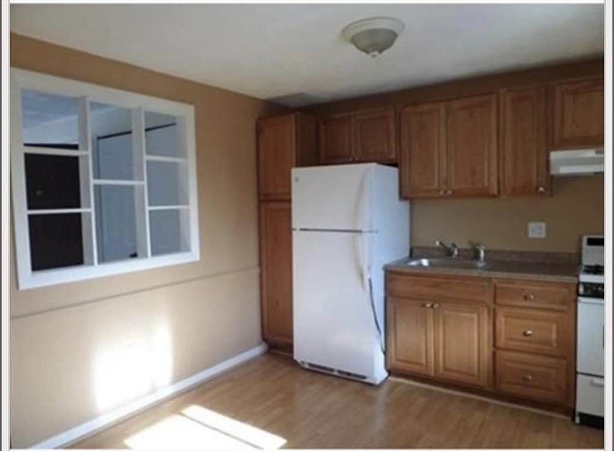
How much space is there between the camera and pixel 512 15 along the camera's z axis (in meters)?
2.22

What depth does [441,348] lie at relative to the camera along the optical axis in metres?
3.11

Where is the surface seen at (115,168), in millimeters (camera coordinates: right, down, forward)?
(-1952, -577, 4449)

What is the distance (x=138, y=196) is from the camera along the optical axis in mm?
3033

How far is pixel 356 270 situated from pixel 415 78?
1.54 meters

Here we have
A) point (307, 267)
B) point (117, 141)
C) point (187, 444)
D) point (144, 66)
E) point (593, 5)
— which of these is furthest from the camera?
point (117, 141)

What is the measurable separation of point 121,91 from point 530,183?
2811 mm

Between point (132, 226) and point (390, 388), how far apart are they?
2.89 metres

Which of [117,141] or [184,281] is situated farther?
[117,141]

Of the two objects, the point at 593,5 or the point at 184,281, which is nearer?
the point at 593,5

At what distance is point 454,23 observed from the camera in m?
2.31

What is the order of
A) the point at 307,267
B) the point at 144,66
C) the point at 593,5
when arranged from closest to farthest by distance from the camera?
1. the point at 593,5
2. the point at 144,66
3. the point at 307,267

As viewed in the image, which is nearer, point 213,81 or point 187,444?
point 187,444

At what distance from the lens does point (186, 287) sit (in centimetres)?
328

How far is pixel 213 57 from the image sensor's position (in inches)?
110

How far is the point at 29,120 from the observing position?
4.32 meters

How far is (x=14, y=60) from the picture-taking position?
2.36 metres

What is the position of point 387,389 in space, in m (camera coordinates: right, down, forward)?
(0.58, 1.19, 3.18)

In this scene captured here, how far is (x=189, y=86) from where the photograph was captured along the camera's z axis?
328 centimetres

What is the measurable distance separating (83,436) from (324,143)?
282 cm

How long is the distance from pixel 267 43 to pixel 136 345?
2.11 m

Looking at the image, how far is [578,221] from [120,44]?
10.5ft

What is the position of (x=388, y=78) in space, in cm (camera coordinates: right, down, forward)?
(63, -112, 335)
